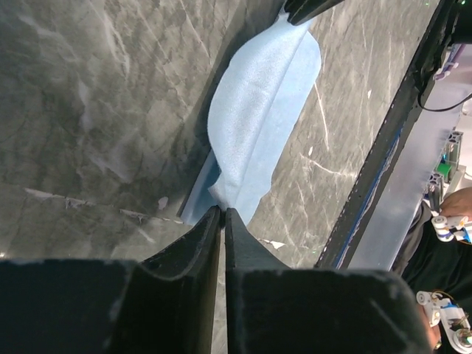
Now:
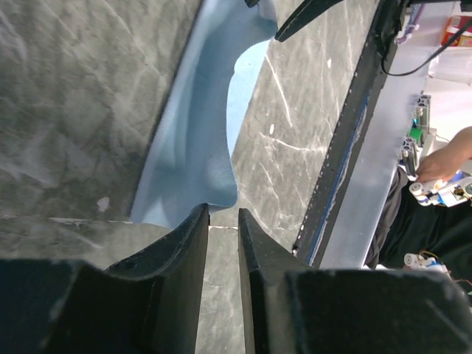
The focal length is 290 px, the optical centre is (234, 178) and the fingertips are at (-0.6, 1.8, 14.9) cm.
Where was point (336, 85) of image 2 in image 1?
[373, 115]
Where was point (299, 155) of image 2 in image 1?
[331, 179]
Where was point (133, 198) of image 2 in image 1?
[186, 200]
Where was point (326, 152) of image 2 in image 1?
[356, 178]
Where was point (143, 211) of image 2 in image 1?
[192, 214]
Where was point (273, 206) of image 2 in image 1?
[302, 225]
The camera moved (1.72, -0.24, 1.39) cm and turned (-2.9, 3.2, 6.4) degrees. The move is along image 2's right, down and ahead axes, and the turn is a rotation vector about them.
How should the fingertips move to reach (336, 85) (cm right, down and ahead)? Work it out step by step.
Match in image 1: (373, 115)
Lens distortion: small
Without the rotation = (373, 115) rotated by (2.9, -3.2, -6.4) degrees = (347, 87)
Disparity in x = 347 - 336 = 11 px
Pixels from centre = 347 - 234 = 113 px
Depth = (focal length × move right - pixels from centre × move ahead) / disparity = (290 × 1.72 - 113 × 1.39) / 11 = (498.8 - 157.07) / 11 = 341.73 / 11 = 31.1 cm
Right of the camera = (x - centre x) × depth / focal length = (336 - 234) × 31.1 / 290 = 10.9 cm
Down from the camera = (y - centre y) × depth / focal length = (85 - 178) × 31.1 / 290 = -10.0 cm
Offset = (right, down, depth) - fingertips = (10.9, -10.0, 31.1) - (-0.6, 1.8, 14.9) = (11.5, -11.8, 16.2) cm
Would closing now pinch that exact spot? no
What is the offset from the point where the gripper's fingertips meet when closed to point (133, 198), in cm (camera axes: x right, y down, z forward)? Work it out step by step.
Match in image 1: (186, 200)
Lens distortion: small
Without the rotation = (186, 200) rotated by (2.9, -3.2, -6.4) degrees = (171, 192)
Disparity in x = 171 - 133 = 38 px
Pixels from centre = 171 - 234 = -63 px
Depth = (focal length × move right - pixels from centre × move ahead) / disparity = (290 × 1.72 - (-63) × 1.39) / 38 = (498.8 - (-87.57)) / 38 = 586.37 / 38 = 15.4 cm
Right of the camera = (x - centre x) × depth / focal length = (133 - 234) × 15.4 / 290 = -5.4 cm
Down from the camera = (y - centre y) × depth / focal length = (198 - 178) × 15.4 / 290 = 1.1 cm
Offset = (right, down, depth) - fingertips = (-5.4, 1.1, 15.4) - (-0.6, 1.8, 14.9) = (-4.8, -0.7, 0.5) cm
Would closing now pinch that exact spot? maybe
